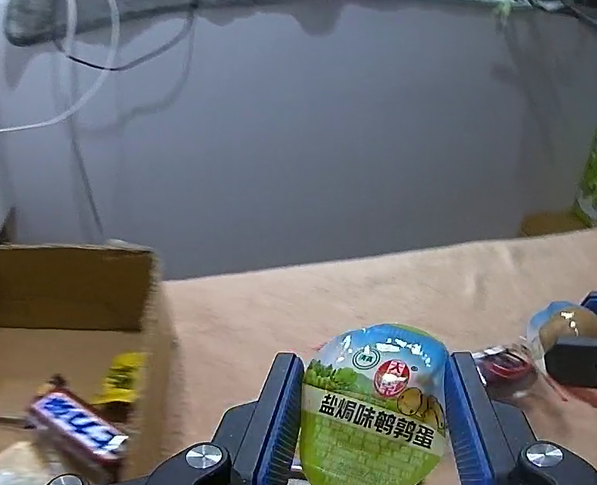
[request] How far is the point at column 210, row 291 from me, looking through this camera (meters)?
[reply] 0.331 meters, roughly.
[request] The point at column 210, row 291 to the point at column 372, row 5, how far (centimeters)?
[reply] Roughly 50.5 centimeters in a straight line.
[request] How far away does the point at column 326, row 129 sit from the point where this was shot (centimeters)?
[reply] Close to 71.8 centimeters.
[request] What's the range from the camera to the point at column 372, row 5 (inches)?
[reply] About 24.6 inches from the camera.
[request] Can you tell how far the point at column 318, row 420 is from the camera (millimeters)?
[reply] Depth: 109 millimeters.
